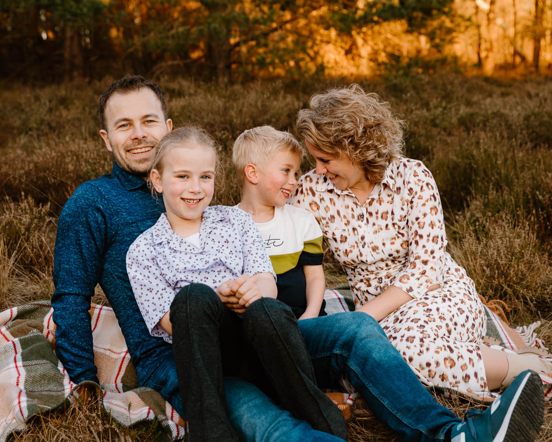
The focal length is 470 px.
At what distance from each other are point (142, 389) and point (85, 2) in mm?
7243

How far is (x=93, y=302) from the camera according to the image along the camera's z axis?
125 inches

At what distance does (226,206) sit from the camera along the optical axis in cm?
225

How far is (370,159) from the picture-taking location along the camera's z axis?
2.36 meters

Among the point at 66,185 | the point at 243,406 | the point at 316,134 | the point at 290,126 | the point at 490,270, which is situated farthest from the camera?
the point at 290,126

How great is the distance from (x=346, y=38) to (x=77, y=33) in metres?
5.59

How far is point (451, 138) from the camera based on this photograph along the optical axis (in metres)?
5.86

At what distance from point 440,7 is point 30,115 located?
6.68 metres

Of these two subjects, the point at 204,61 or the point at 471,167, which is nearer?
the point at 471,167

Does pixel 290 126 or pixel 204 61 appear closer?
pixel 290 126

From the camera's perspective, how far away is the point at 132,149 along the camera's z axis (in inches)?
94.4

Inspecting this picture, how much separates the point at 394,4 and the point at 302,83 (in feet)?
6.13

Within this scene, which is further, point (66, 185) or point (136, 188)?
point (66, 185)

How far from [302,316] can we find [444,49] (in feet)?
29.7

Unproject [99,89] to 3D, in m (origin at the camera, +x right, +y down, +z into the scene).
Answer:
(-3.39, -2.52, 9.08)

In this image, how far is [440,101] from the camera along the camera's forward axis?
7664 millimetres

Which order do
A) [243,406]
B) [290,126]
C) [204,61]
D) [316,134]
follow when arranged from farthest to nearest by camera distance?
[204,61] > [290,126] > [316,134] > [243,406]

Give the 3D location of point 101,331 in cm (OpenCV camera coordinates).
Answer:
(-95, 60, 256)

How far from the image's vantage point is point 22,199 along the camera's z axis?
4.48 m

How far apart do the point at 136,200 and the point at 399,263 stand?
4.68ft

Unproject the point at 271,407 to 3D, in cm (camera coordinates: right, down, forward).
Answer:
(-2, 69, 175)

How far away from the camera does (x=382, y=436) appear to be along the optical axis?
204cm

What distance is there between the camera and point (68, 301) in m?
2.10
